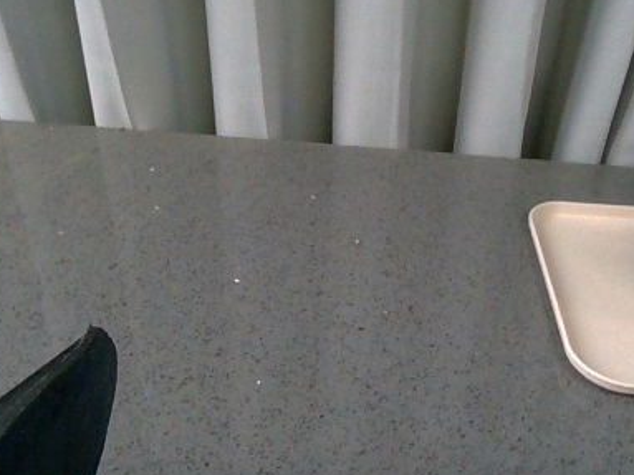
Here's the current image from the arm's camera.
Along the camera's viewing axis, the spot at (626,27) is 59.3 centimeters out.
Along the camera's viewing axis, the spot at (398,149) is 70.2 centimeters out.
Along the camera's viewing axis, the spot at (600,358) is 44.1 centimeters out.
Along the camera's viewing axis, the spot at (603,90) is 63.7 centimeters out.
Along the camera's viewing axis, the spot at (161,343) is 44.5 centimeters out.
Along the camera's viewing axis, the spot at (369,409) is 40.2 centimeters out.
